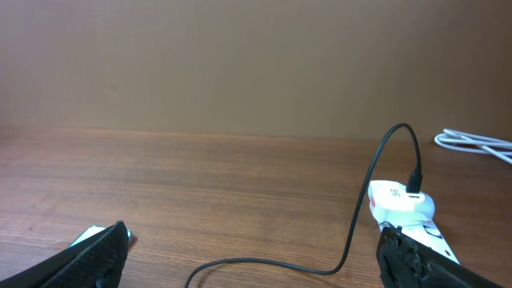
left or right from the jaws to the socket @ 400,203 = right
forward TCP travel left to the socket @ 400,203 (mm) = 187
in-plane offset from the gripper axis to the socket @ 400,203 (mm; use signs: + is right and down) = [179, 127]
